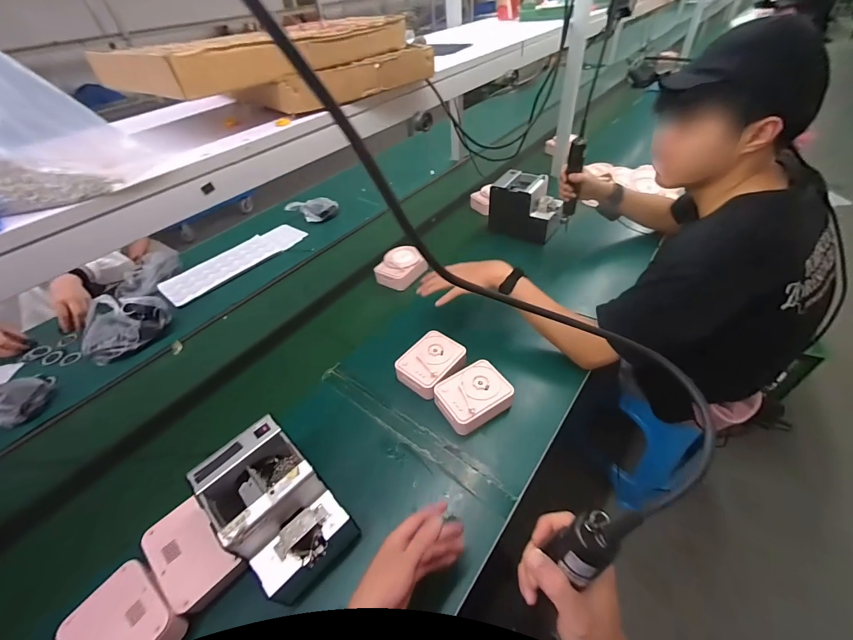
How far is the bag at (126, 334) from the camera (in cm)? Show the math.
Edges: (86, 320), (172, 320)
Physical span ≈ 21.1 cm
Span in pixels = 172 - 86 = 86 px
Focal length ≈ 360 px
Distance = focal length * physical span / span in pixels = 360 * 21.1 / 86 = 88.3 cm
